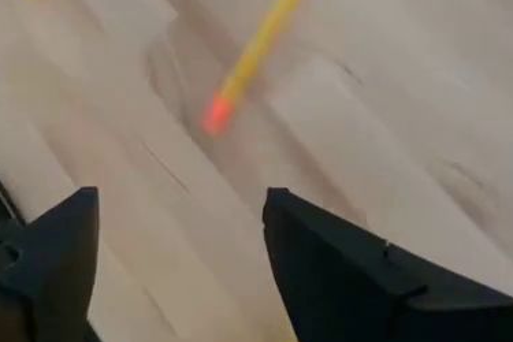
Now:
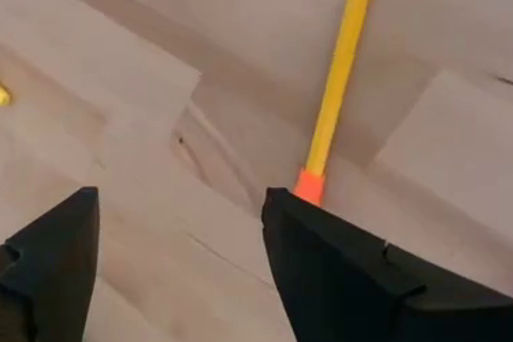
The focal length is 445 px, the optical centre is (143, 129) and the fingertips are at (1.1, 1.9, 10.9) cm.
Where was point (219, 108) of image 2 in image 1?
[181, 39]
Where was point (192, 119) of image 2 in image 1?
[160, 42]
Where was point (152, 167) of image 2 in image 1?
[121, 70]
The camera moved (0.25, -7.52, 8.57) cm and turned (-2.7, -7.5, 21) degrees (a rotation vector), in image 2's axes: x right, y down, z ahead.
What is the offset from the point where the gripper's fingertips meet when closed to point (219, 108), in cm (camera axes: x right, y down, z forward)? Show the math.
Match in image 1: (181, 39)
Lens distortion: small
With the camera's turn undone = (181, 39) rotated by (2.7, 7.5, -21) degrees = (200, -3)
Disparity in y = -3 - 108 = -111 px
Pixels from centre = -3 - 129 = -132 px
Depth = (focal length * move down - pixels from centre * move ahead) / disparity = (445 * (-7.52) - (-132) * 8.57) / (-111) = (-3346.4 - (-1131.24)) / (-111) = -2215.16 / (-111) = 20.0 cm
Right of the camera = (x - centre x) * depth / focal length = (219 - 143) * 20.0 / 445 = 3.4 cm
Down from the camera = (y - centre y) * depth / focal length = (108 - 129) * 20.0 / 445 = -0.9 cm
From the fingertips = (right, down, depth) - fingertips = (3.4, -0.9, 20.0) - (1.1, 1.9, 10.9) = (2.3, -2.8, 9.1) cm
Would closing now pinch that exact spot? no
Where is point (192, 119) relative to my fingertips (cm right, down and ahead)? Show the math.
Match in image 1: (160, 42)
Lens distortion: small
With the camera's turn undone = (160, 42) rotated by (2.7, 7.5, -21) degrees = (181, 9)
Disparity in y = 9 - 119 = -110 px
Pixels from centre = 9 - 129 = -120 px
Depth = (focal length * move down - pixels from centre * move ahead) / disparity = (445 * (-7.52) - (-120) * 8.57) / (-110) = (-3346.4 - (-1028.4)) / (-110) = -2318 / (-110) = 21.1 cm
Right of the camera = (x - centre x) * depth / focal length = (192 - 143) * 21.1 / 445 = 2.3 cm
Down from the camera = (y - centre y) * depth / focal length = (119 - 129) * 21.1 / 445 = -0.5 cm
From the fingertips = (right, down, depth) - fingertips = (2.3, -0.5, 21.1) - (1.1, 1.9, 10.9) = (1.2, -2.4, 10.2) cm
Would closing now pinch that exact spot? no
